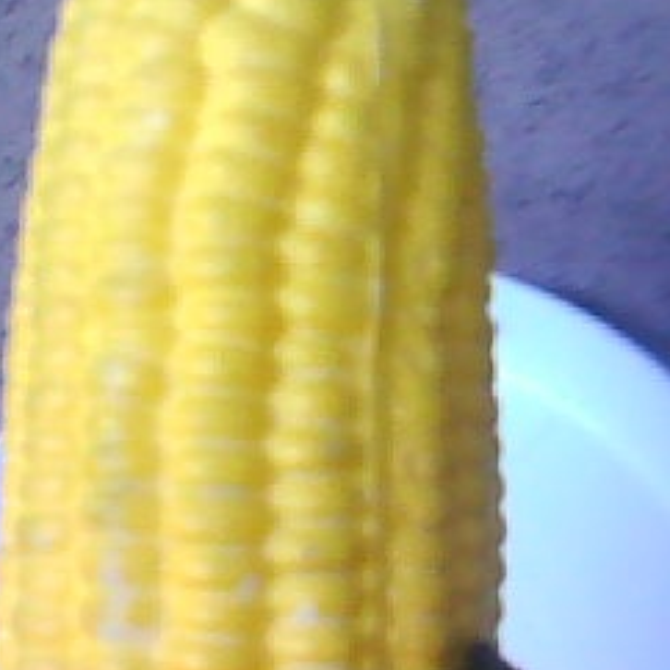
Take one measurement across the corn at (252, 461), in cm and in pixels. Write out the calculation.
Physical size ≈ 4.4 cm
Endpoints: (6, 463), (493, 461)
Size in pixels = sqrt((493 - 6)^2 + (463 - 461)^2) = 487 px
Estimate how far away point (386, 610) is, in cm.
11.2
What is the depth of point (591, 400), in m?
0.244
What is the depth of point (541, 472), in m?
0.251
